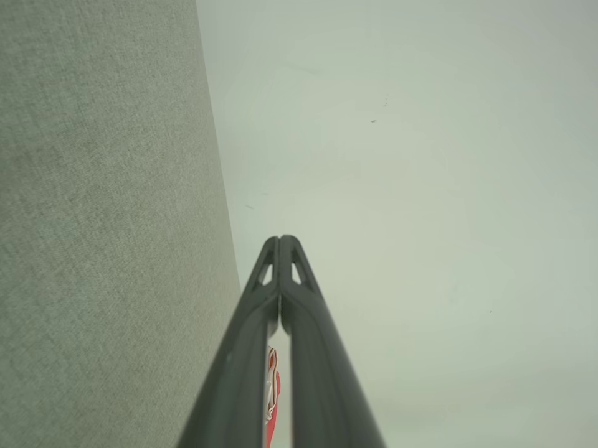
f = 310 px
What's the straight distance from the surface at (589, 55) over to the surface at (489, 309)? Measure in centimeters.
Approx. 34.4 centimeters.
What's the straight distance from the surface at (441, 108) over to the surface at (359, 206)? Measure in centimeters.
Approx. 15.0 centimeters.
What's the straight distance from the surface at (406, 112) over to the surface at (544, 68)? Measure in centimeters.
Approx. 15.5 centimeters.
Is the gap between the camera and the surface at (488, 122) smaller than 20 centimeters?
Nope.
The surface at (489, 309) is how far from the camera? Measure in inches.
Approx. 18.0 inches.
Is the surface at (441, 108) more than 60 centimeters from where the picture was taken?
Nope.
